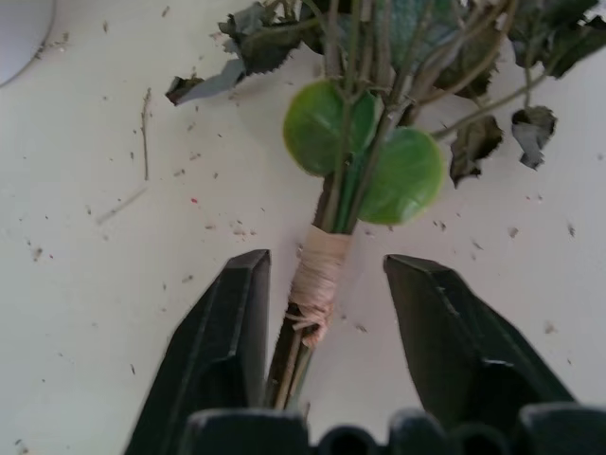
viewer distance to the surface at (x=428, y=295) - 8.0 centimetres
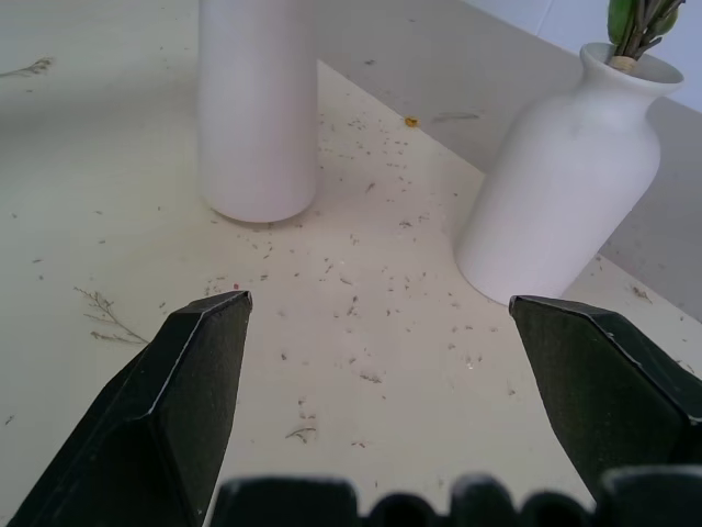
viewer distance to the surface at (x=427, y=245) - 31.0 centimetres
